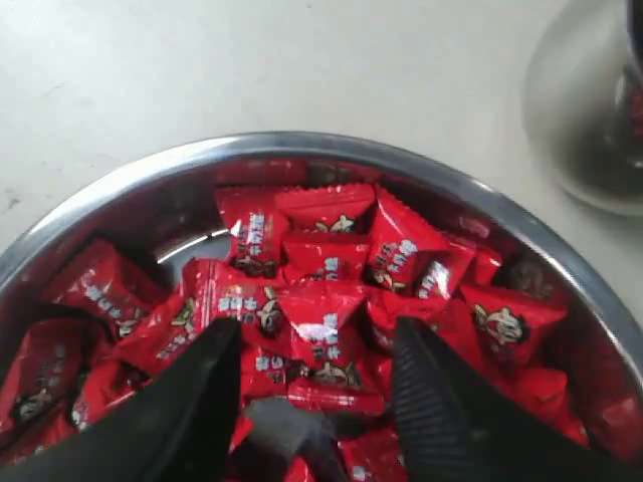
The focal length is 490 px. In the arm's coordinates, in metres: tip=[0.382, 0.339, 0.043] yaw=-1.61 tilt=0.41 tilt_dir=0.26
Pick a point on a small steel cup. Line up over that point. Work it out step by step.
Small steel cup: at (588, 132)
Where the gripper would land: (329, 328)
Offset right in the picture ≈ 0.069 m
Offset up in the picture ≈ 0.057 m
Picture right, in the arm's axes = (cos(yaw), sin(yaw)) = (cos(-1.61), sin(-1.61)) = (-0.039, -0.999)
Picture up, in the arm's axes = (-sin(yaw), cos(yaw)) = (0.999, -0.039)
Move = offset right · picture right + offset up · picture up = 0.069 · (-0.039, -0.999) + 0.057 · (0.999, -0.039) = (0.054, -0.071) m
Target = tip + move = (0.382, 0.339) + (0.054, -0.071) = (0.436, 0.268) m
Distance to move = √(0.054² + (-0.071)²) = 0.089 m
Lined up before the move (within 0.02 m)? 0.089 ≥ 0.02, so no
